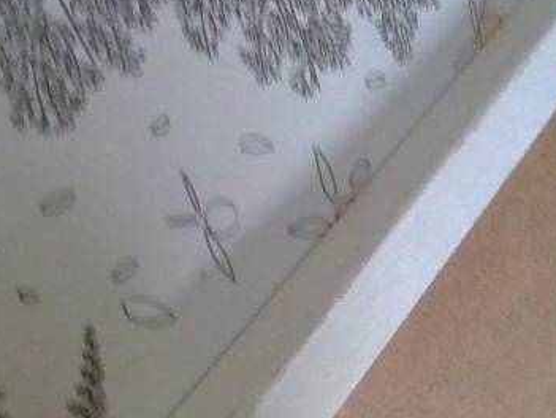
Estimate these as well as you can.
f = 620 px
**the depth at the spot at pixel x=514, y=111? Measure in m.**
0.140

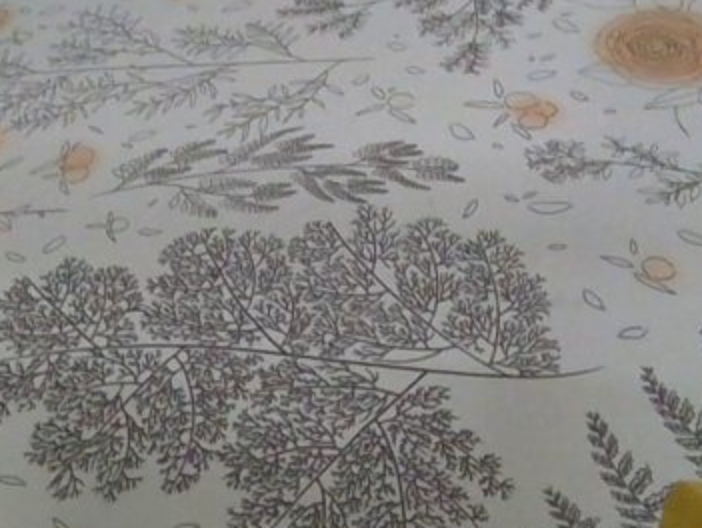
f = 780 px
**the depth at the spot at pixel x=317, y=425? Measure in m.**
0.184

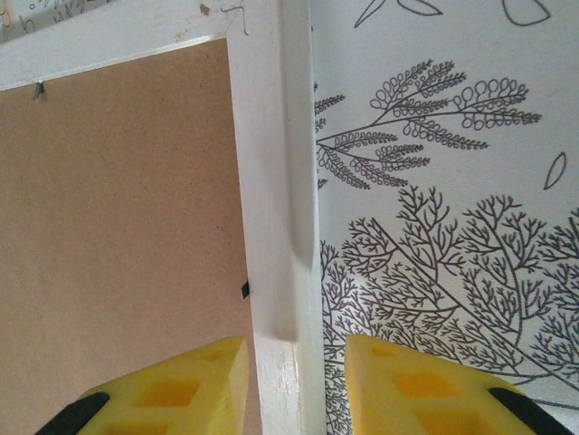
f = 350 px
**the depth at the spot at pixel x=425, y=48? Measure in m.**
0.076

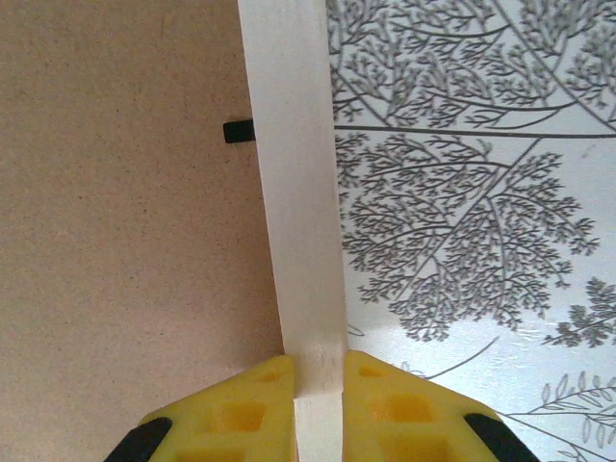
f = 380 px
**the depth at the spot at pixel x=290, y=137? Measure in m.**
0.083

